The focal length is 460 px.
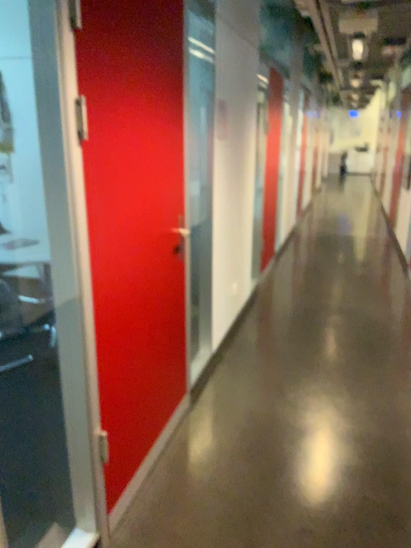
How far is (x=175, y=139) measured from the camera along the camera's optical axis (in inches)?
83.8

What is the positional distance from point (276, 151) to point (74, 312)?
389 cm

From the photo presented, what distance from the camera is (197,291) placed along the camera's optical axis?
2887 millimetres

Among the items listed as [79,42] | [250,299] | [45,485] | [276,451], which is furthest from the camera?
[250,299]

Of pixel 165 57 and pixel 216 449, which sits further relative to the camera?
pixel 216 449

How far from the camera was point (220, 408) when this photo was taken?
2.64m

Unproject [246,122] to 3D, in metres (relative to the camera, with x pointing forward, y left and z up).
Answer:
(3.35, -0.30, 1.05)

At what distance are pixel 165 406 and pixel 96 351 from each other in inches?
32.8

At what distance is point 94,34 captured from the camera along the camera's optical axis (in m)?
1.39

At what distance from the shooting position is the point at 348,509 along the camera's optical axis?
1.92m

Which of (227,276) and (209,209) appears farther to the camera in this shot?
(227,276)

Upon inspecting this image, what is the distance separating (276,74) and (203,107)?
8.25ft

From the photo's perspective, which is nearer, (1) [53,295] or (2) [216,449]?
(1) [53,295]

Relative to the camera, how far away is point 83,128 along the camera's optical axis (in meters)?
1.40

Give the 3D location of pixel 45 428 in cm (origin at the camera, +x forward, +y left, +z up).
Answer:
(252, 87, -87)

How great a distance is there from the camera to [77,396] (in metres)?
1.58

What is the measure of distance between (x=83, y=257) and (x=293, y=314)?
268cm

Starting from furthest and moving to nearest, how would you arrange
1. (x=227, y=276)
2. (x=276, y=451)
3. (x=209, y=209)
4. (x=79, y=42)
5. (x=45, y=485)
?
(x=227, y=276)
(x=209, y=209)
(x=276, y=451)
(x=45, y=485)
(x=79, y=42)

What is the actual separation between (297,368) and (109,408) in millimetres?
1697

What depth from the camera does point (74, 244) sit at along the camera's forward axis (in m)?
1.42

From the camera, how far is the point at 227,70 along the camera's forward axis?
3018mm

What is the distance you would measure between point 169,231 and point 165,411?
0.89 m

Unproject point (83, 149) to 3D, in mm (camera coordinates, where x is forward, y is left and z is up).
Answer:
(1414, 369, 360)
